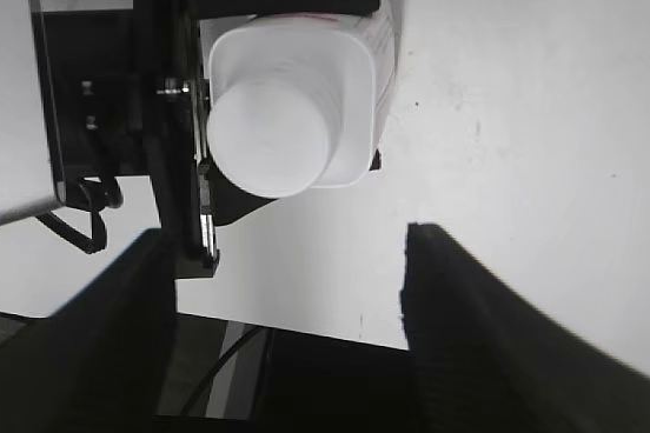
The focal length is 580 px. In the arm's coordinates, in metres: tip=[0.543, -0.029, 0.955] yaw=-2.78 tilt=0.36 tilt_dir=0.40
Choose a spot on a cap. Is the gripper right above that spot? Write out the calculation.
Cap: at (267, 137)
Spot straight below the gripper: (370, 132)
Error right in the picture ~ -0.025 m
Error up in the picture ~ 0.006 m
Picture right, in the arm's axes = (cos(yaw), sin(yaw)) = (cos(-2.78), sin(-2.78)) = (-0.935, -0.354)
Picture up, in the arm's axes = (-sin(yaw), cos(yaw)) = (0.354, -0.935)
Move = error right * picture right + error up * picture up = -0.025 * (-0.935, -0.354) + 0.006 * (0.354, -0.935) = (0.025, 0.003) m
Goal = tip + move = (0.543, -0.029) + (0.025, 0.003) = (0.568, -0.026) m
Length of the move = sqrt(0.025**2 + 0.003**2) = 0.025 m
Lined up (within 0.02 m)? 0.025 >= 0.02, so no
